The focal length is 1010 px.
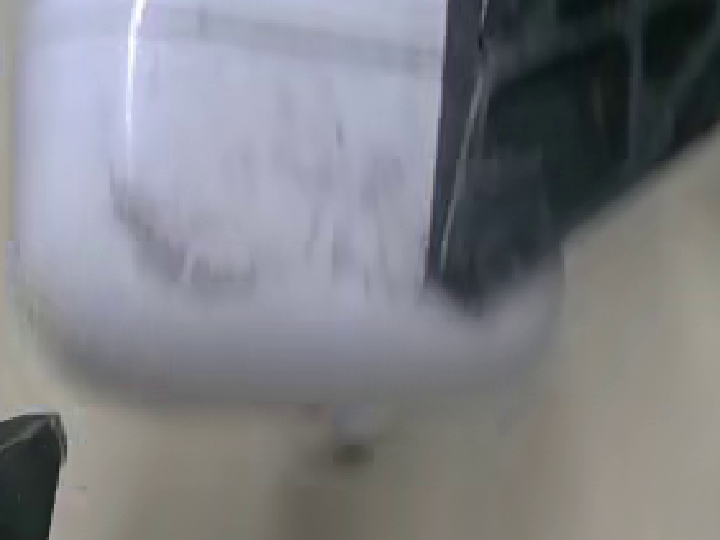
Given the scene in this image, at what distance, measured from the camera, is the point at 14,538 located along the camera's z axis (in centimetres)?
8.2

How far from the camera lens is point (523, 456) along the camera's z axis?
0.841 feet

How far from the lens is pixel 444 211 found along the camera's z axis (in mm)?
105

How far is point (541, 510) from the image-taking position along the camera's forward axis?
24.2 cm
